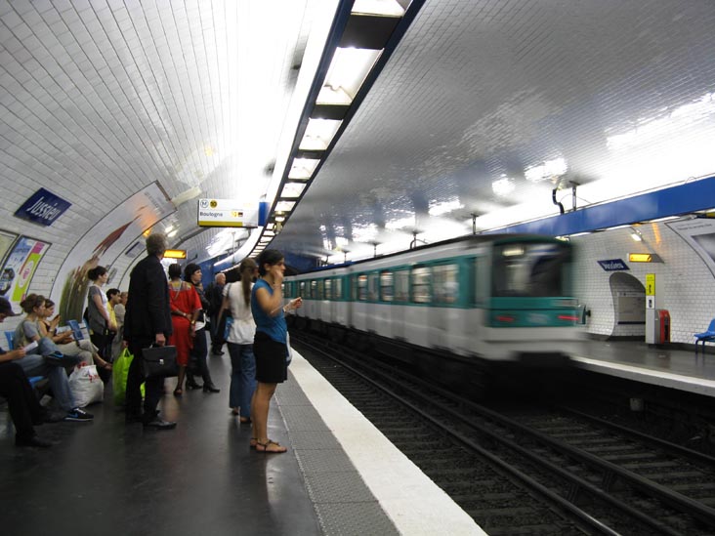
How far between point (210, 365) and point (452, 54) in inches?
238

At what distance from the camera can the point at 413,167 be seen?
1341 centimetres

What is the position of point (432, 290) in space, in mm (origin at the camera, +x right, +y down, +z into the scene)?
(1264, 380, 9742)

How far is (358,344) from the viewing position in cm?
1628

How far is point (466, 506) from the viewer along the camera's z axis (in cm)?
468

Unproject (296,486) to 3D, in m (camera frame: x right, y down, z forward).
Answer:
(-0.37, 1.32, 3.47)

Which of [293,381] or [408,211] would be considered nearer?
[293,381]

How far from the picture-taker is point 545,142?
11.0 m

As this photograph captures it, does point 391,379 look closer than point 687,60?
No

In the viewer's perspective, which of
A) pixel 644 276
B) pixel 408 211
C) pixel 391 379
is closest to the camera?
pixel 391 379

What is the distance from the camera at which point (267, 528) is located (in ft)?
9.25

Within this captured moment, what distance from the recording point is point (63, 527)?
9.11 feet

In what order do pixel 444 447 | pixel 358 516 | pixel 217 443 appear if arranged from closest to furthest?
pixel 358 516 < pixel 217 443 < pixel 444 447

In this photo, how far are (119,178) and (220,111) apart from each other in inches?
78.6

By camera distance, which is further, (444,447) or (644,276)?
(644,276)

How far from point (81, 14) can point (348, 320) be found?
483 inches

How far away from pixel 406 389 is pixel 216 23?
623 centimetres

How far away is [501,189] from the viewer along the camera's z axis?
15242 millimetres

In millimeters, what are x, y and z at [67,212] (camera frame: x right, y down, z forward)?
(-4328, -832, 8609)

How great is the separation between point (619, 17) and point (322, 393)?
540 cm

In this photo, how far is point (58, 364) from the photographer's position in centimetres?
506

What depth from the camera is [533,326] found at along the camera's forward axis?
8289mm

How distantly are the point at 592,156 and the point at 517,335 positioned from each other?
5642 mm
